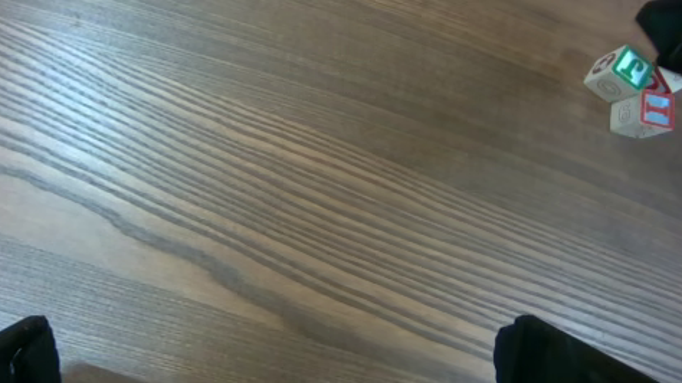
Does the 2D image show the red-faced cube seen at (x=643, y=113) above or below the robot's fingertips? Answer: above
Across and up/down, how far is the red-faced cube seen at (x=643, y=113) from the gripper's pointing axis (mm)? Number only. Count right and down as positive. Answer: [279, 42]
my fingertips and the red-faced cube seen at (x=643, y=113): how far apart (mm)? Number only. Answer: 394
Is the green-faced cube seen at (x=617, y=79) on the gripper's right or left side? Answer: right
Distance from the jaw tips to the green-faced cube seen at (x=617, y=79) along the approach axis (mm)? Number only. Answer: 297
